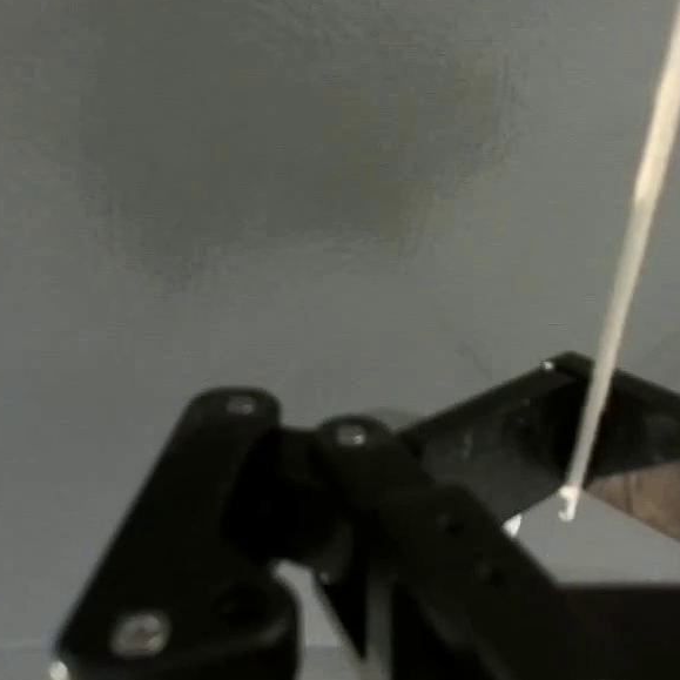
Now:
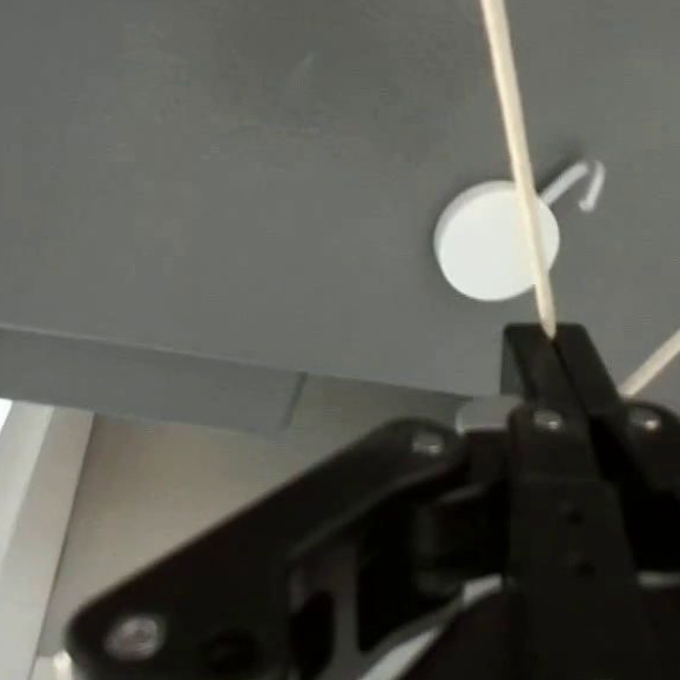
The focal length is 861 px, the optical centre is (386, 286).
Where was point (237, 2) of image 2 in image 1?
[225, 310]
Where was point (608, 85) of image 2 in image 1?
hidden
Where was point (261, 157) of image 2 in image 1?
hidden
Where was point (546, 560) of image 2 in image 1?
on the gripper
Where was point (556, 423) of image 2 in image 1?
on the gripper
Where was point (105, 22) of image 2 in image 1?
[63, 329]
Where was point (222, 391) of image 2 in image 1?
hidden
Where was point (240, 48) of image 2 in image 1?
[220, 353]
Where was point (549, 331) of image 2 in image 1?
on the gripper
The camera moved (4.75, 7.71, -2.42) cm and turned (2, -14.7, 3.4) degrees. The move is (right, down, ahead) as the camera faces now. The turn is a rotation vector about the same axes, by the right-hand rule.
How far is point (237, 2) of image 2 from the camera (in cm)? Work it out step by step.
Same point in image 1: (225, 310)
Lens distortion: small
Corrected for the turn = (225, 310) rotated by (-2, 14.7, -3.4) degrees = (450, 343)
Parallax in y = 343 - 2 = 341 px
Pixels from centre = 343 - 286 = 57 px
Depth = (focal length * move down - pixels from centre * move ahead) / parallax = (861 * 7.71 - 57 * (-2.42)) / 341 = (6638.31 - (-137.94)) / 341 = 6776.25 / 341 = 19.9 cm
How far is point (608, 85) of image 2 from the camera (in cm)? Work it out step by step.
Same point in image 1: hidden, so can't triangulate
Estimated depth: about 21.8 cm
